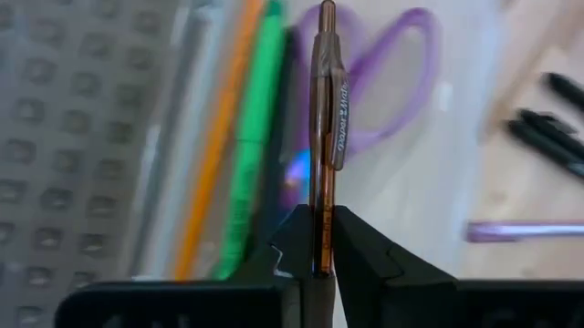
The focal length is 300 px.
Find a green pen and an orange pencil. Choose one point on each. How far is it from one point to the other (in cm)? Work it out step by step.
Green pen: pixel (262, 80), depth ≈ 14.1 cm
Orange pencil: pixel (228, 96), depth ≈ 14.3 cm
Difference in the image plane ≈ 1.8 cm
Depth difference = 14.3 − 14.1 = 0.2 cm
Straight-line distance = √(difference in the image plane² + depth difference²) = √(1.8² + 0.2²) = 1.8 cm
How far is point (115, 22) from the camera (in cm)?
13.0
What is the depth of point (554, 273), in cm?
22.1
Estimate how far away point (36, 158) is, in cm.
12.3
